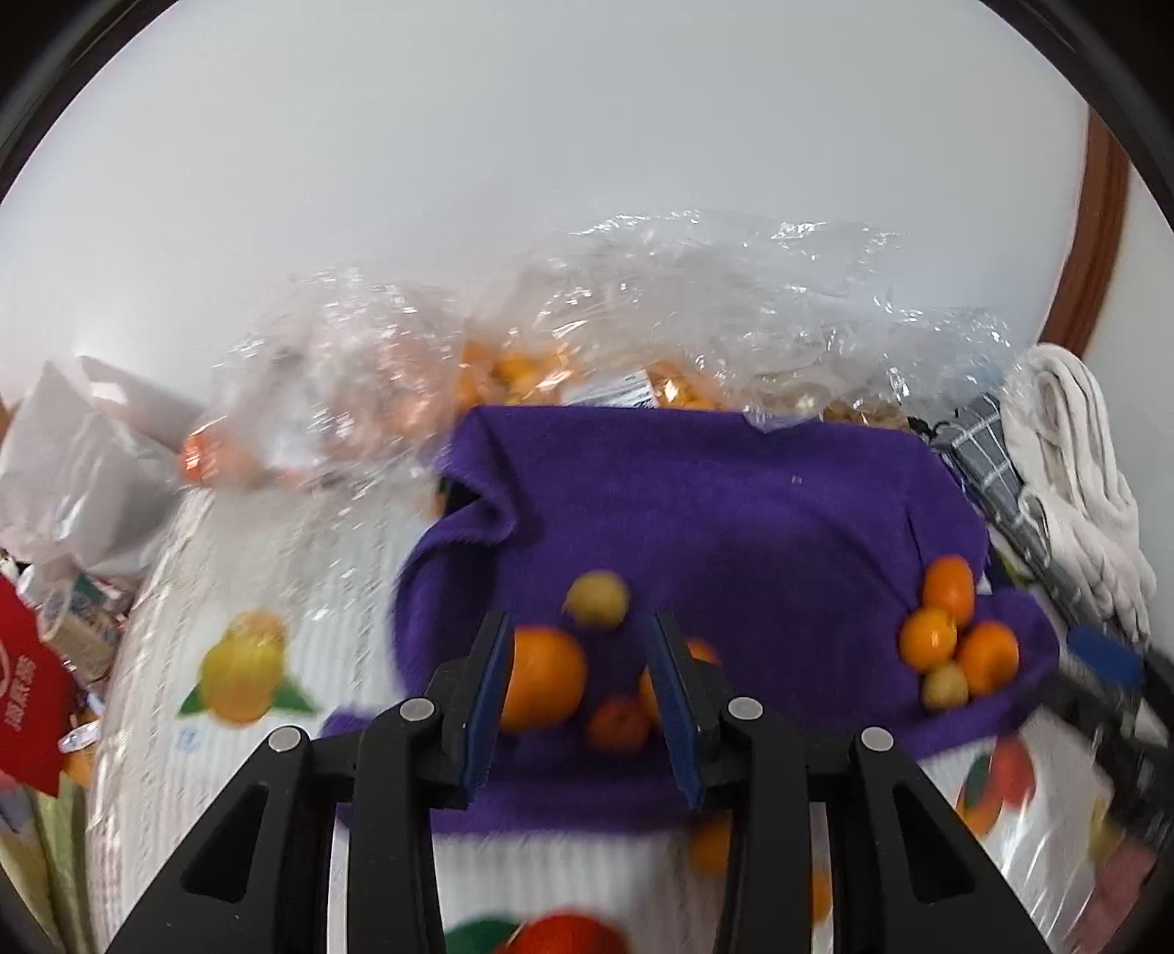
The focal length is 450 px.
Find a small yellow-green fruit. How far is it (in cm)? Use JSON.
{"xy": [599, 599], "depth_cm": 18.5}
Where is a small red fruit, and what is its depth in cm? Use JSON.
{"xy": [617, 723], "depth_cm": 14.8}
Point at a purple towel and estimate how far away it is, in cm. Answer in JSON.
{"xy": [705, 500], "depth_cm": 25.5}
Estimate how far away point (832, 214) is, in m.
0.27
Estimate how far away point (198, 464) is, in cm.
22.9
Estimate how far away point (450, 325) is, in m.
0.26
